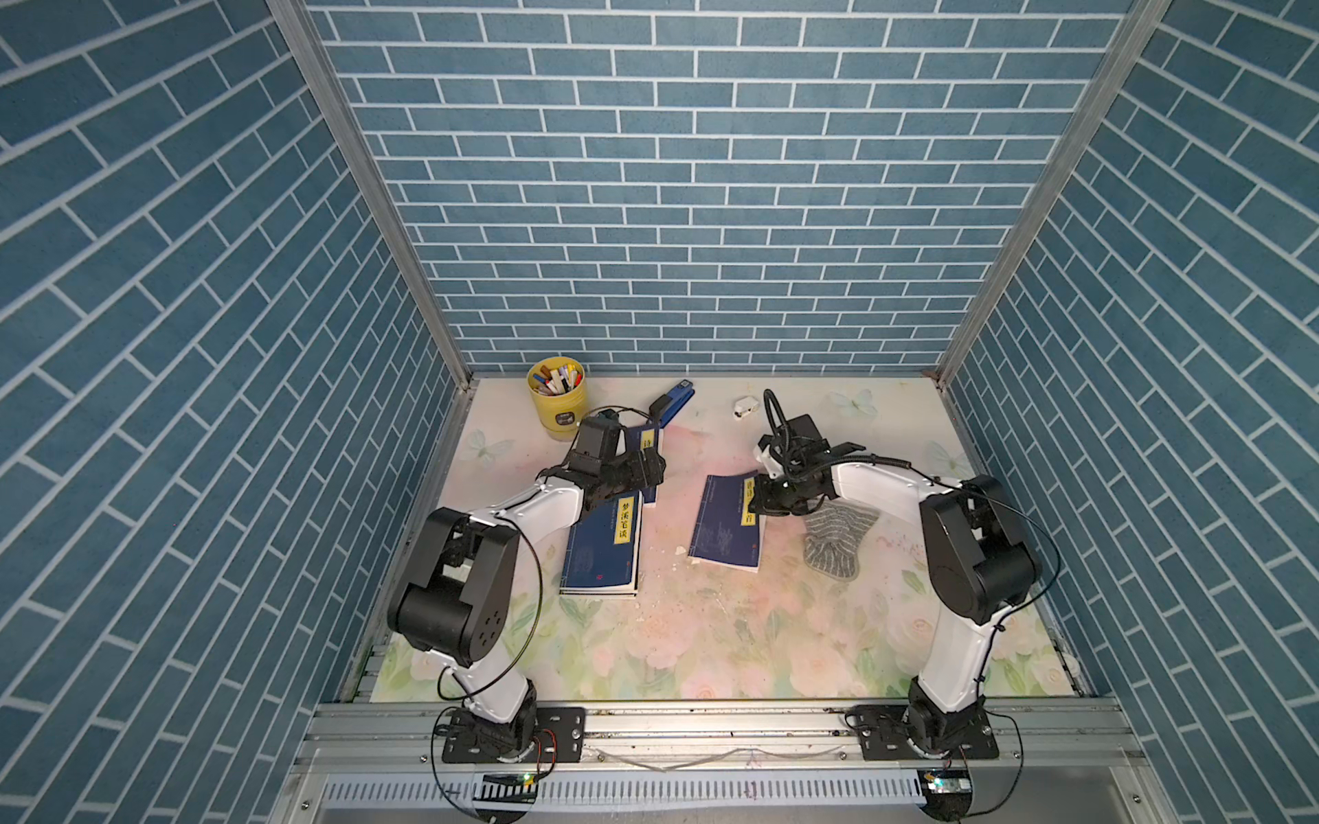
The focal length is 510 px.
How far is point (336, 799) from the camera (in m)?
0.706
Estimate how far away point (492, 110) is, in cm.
81.6
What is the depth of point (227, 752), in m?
0.620
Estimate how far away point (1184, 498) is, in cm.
67.4
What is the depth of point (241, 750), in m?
0.639
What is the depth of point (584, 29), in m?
0.733
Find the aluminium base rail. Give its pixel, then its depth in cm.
(742, 738), 76.8 cm
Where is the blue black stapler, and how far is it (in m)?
(665, 407), 1.119 m
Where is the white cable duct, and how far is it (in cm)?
(830, 787), 71.6 cm
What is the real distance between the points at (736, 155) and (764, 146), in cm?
4.8
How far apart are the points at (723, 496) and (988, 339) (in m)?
0.682
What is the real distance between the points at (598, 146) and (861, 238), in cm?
52.5
